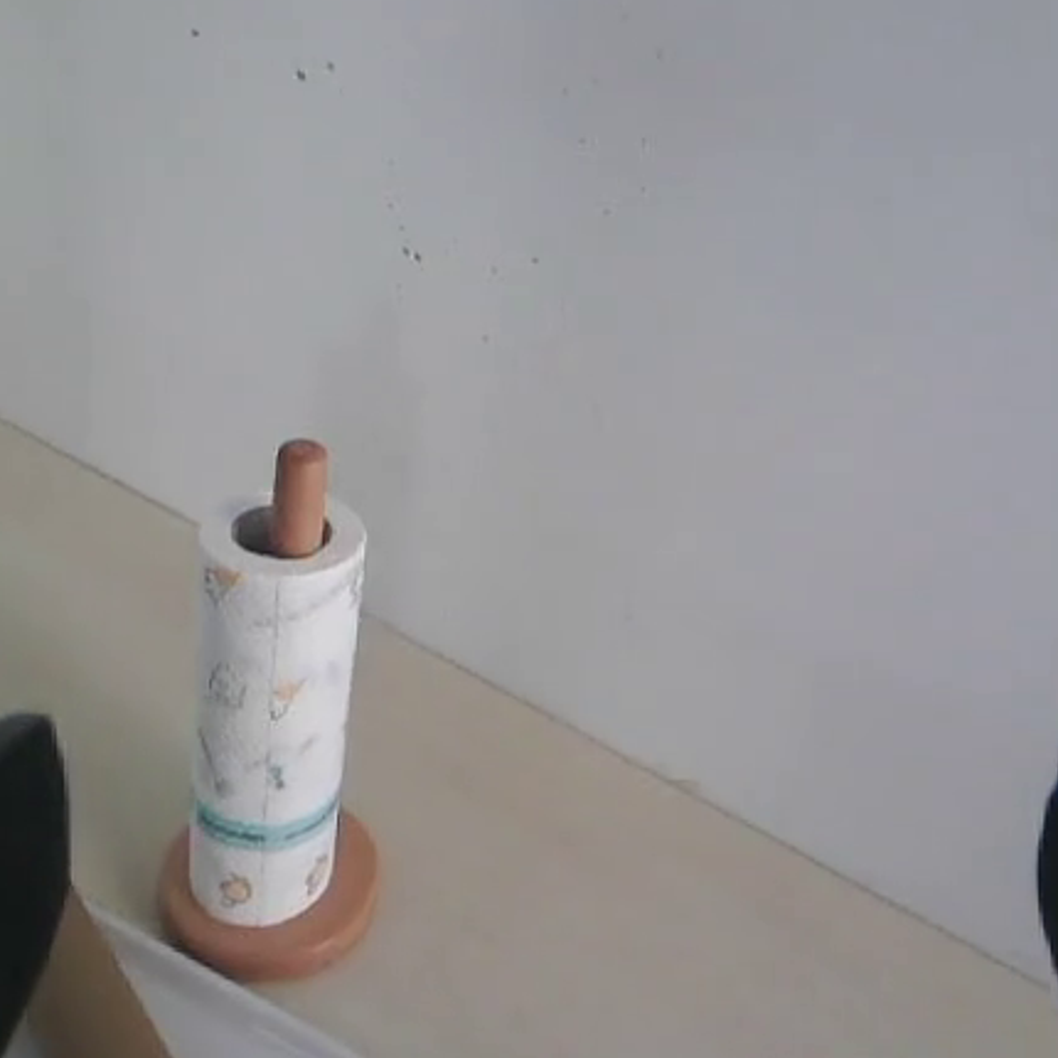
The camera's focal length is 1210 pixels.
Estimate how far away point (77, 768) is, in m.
0.81
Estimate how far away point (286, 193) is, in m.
0.84
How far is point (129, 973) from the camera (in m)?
0.69
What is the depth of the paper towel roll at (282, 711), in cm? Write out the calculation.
Actual size ≈ 7.4 cm
Opposite edges: (199, 709), (344, 714)
Size in pixels = √((344 - 199)² + (714 - 709)²) = 145 px
Depth = focal length · actual size / size in pixels = 1210 · 7.4 / 145 = 61.8 cm
